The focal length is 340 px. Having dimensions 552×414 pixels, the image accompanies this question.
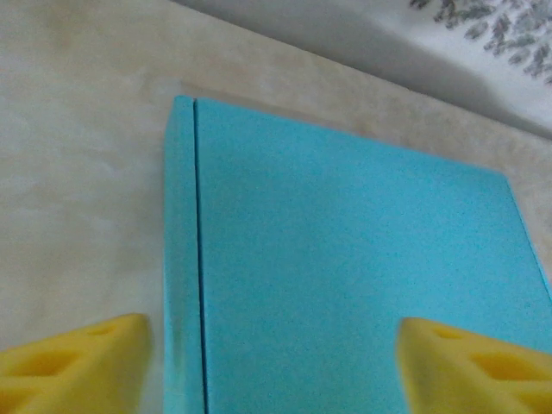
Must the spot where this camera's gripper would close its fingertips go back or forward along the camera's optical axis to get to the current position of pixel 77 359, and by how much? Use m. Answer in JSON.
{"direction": "back", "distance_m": 0.026}

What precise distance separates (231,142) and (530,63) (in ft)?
0.966

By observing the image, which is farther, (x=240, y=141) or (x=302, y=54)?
(x=302, y=54)

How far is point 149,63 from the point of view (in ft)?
0.476

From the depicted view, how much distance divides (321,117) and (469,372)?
14.9 cm

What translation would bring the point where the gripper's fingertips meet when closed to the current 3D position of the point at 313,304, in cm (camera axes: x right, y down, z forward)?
(1.3, -0.5, 1.2)

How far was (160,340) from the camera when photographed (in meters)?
0.109

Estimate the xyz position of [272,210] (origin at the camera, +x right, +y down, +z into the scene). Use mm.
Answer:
(1, 0, 111)

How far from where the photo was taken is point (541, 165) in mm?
320

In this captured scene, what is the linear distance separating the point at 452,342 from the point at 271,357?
4.6cm

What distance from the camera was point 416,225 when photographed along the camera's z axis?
0.144 meters

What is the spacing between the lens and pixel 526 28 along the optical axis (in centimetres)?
24.2

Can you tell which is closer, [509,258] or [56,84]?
[56,84]

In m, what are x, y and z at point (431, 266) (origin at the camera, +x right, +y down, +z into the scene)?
(0.067, 0.023, 0.140)

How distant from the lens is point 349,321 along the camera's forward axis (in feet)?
0.363

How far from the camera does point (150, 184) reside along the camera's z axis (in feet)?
0.415

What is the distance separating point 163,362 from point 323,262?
0.061 meters

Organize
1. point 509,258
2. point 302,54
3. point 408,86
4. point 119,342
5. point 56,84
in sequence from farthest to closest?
point 408,86
point 302,54
point 509,258
point 56,84
point 119,342

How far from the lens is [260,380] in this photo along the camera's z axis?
90 millimetres

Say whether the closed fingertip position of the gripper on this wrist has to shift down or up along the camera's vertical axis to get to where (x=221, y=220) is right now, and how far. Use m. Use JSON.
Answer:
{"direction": "up", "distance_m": 0.031}

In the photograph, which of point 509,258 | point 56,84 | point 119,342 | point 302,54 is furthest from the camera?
point 302,54

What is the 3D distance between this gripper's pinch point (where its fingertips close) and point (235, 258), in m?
0.024

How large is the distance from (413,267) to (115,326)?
0.355 feet

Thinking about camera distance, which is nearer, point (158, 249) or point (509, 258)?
point (158, 249)

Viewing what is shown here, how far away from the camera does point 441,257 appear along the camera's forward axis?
145mm

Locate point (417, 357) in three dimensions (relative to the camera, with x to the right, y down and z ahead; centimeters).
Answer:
(3.6, 3.6, 8.2)

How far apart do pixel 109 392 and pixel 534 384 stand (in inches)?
3.27
